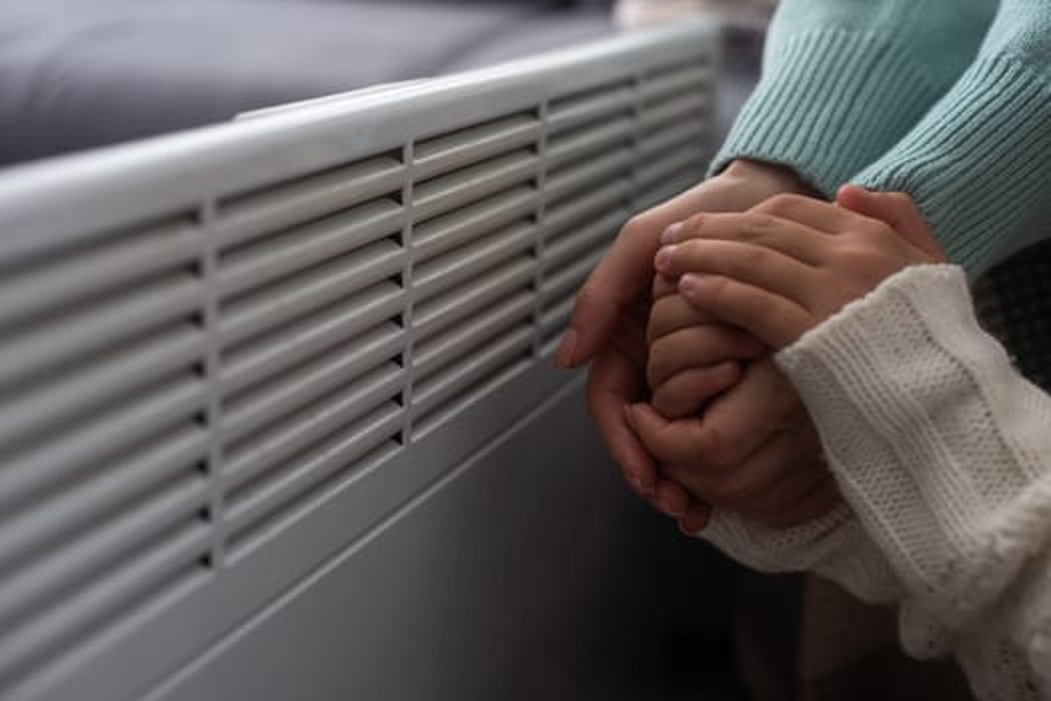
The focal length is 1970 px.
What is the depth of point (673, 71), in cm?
123.7
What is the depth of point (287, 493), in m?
0.866
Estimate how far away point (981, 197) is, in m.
1.001
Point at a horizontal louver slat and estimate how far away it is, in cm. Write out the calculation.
Pixel: (305, 199)
Edge pixels: (215, 227), (405, 169)
Apparent span = sqrt((405 - 215)^2 + (227 - 169)^2) = 199 px
True span: about 8.5 cm
Depth = focal length * true span / apparent span = 1970 * 8.5 / 199 = 84.1 cm
